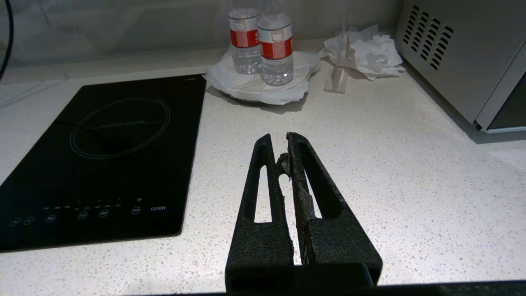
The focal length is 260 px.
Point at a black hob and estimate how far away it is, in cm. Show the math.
Position in the image: (93, 188)
Opposite edges: (12, 171), (193, 153)
Span in pixels = √((193 - 12)² + (171 - 153)²) = 182 px
Physical span ≈ 30.6 cm
Depth = focal length × physical span / span in pixels = 260 × 30.6 / 182 = 43.7 cm
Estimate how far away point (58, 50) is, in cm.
64.8
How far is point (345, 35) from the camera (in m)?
0.55
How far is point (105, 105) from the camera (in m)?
0.57
